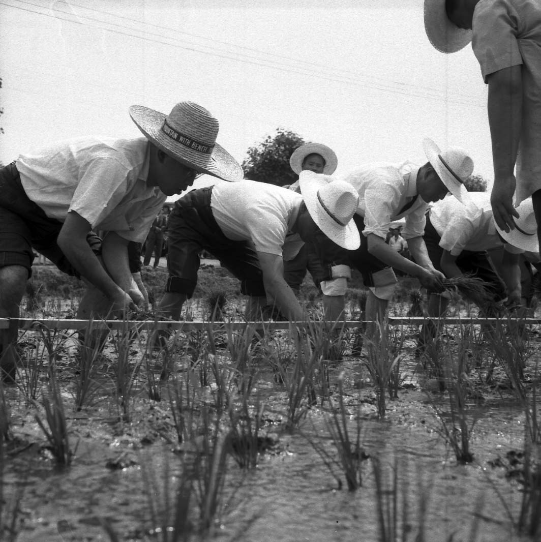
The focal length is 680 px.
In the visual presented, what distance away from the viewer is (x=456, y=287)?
10.8 feet

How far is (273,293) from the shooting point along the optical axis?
2.84 metres

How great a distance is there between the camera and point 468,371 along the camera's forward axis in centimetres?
241

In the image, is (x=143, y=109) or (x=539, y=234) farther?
(x=143, y=109)

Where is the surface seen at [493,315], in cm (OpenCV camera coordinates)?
(123, 25, 375)

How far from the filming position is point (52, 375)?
1626 millimetres

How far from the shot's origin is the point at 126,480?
1.28 meters

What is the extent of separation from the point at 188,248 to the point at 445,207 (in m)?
1.91

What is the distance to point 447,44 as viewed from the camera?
92.4 inches

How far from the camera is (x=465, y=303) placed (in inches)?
214

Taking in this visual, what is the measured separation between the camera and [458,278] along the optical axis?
3.49 metres

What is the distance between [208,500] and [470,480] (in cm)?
57

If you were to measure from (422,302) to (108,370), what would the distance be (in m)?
3.26

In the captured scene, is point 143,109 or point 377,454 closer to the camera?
point 377,454

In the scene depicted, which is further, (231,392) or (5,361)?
(5,361)

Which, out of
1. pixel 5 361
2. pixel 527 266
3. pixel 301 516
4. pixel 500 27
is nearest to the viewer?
pixel 301 516

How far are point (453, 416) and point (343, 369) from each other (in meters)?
0.99

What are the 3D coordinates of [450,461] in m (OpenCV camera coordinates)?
(0.38, 0.40, 1.42)

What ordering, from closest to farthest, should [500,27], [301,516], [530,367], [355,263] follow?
[301,516], [500,27], [530,367], [355,263]

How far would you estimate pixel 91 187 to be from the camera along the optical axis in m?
2.42

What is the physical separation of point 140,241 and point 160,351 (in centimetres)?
90

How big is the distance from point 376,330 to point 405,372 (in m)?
0.34

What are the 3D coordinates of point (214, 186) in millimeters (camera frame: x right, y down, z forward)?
(-283, -426, 3416)
